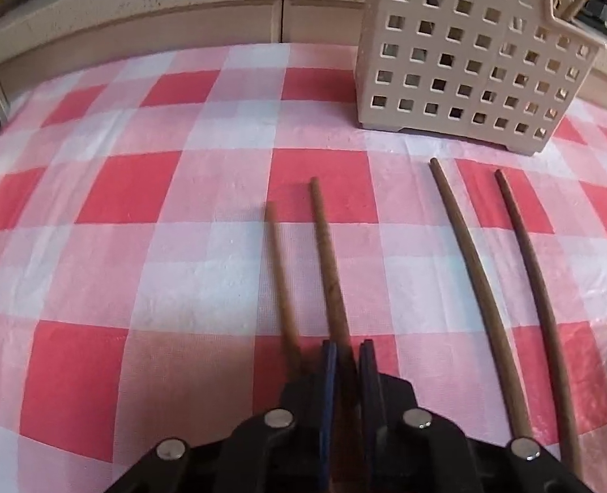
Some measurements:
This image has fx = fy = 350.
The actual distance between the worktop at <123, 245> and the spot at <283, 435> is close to 131 millimeters.
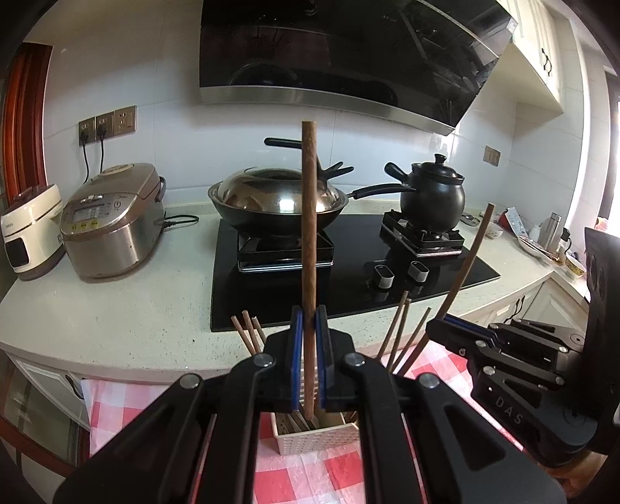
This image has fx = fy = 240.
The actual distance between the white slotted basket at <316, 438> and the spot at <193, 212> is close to 752 millimeters.
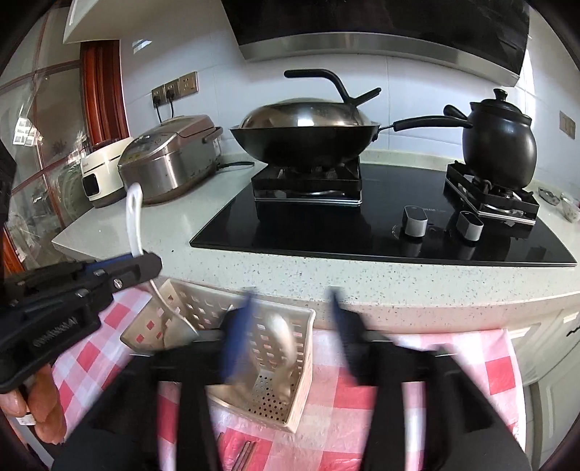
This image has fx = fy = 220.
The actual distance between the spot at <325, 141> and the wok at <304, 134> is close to 37 millimeters.
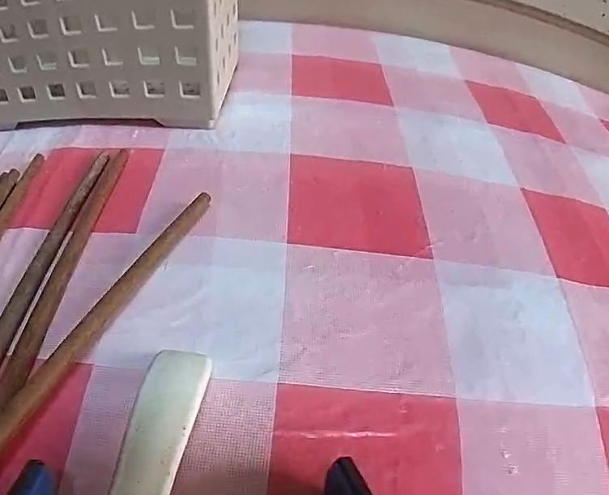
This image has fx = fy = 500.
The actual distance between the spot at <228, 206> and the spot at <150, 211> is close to 31 millimeters.
